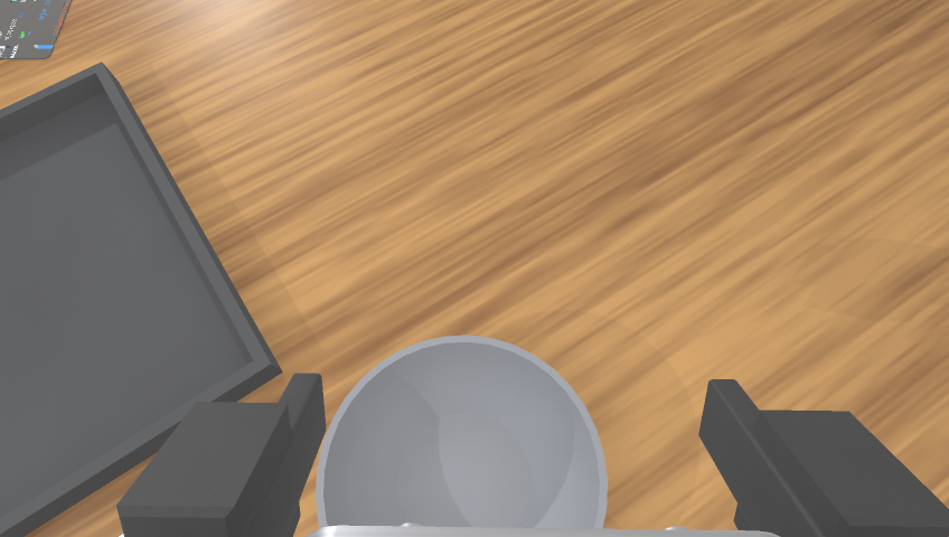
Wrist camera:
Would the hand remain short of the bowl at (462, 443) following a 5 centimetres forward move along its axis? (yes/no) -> Yes
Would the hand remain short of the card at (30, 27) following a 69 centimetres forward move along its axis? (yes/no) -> No
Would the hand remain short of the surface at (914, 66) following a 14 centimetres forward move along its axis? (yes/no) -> Yes
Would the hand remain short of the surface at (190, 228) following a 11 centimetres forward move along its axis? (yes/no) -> Yes
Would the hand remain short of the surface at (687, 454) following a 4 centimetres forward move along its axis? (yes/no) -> Yes
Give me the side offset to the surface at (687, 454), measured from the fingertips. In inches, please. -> 3.4 inches to the right
